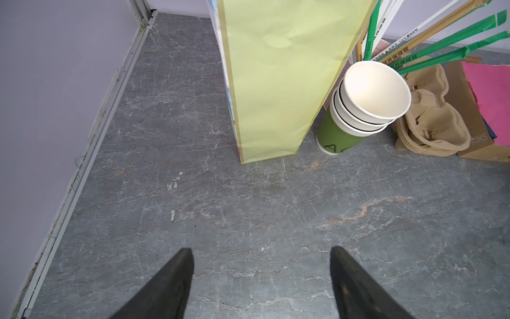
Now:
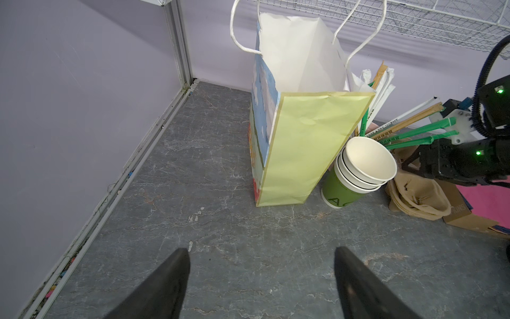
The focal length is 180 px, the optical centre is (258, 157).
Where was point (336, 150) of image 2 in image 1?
[328, 85]
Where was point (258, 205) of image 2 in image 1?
[243, 162]
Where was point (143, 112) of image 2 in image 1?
[92, 66]
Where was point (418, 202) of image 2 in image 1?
[430, 138]
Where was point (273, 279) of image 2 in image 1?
[264, 237]
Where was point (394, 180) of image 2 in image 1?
[404, 115]
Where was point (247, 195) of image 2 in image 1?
[230, 153]
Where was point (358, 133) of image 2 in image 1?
[361, 57]
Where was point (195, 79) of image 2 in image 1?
[153, 11]
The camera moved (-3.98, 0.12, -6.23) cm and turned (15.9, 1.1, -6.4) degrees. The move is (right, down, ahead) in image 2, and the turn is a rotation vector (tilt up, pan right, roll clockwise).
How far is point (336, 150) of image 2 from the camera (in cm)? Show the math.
In image 1: (328, 85)
Lens distortion: small
Corrected for the turn = (328, 85) rotated by (-15.9, -1.1, 6.4) degrees = (324, 146)
Disparity in x = 324 - 336 = -12 px
Pixels from centre = 324 - 258 = 66 px
Depth = (focal length · move right - pixels from centre · move ahead) / disparity = (180 · (-3.98) - 66 · (-6.23)) / (-12) = (-716.4 - (-411.18)) / (-12) = -305.22 / (-12) = 25.4 cm
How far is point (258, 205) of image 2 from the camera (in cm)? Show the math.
In image 1: (243, 162)
Lens distortion: small
Corrected for the turn = (243, 162) rotated by (-15.9, -1.1, 6.4) degrees = (235, 212)
Disparity in x = 235 - 258 = -23 px
Pixels from centre = 235 - 258 = -23 px
Depth = (focal length · move right - pixels from centre · move ahead) / disparity = (180 · (-3.98) - (-23) · (-6.23)) / (-23) = (-716.4 - 143.29) / (-23) = -859.69 / (-23) = 37.4 cm
